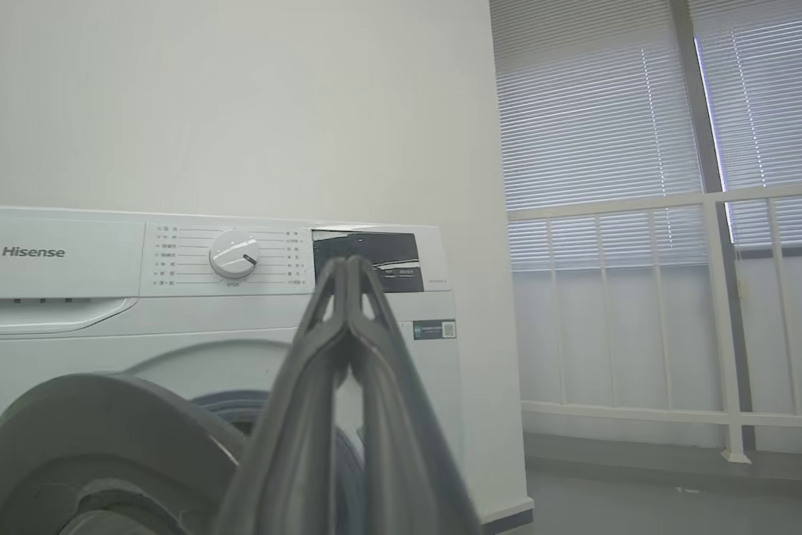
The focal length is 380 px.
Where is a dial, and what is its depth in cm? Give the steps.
Position in the image: (233, 254)
Opposite edges: (209, 254), (259, 254)
Apparent span = 259 - 209 = 50 px
Physical span ≈ 5.6 cm
Depth = focal length * physical span / apparent span = 380 * 5.6 / 50 = 42.6 cm
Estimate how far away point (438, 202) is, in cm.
124.7
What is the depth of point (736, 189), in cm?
141.7
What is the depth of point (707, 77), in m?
1.465
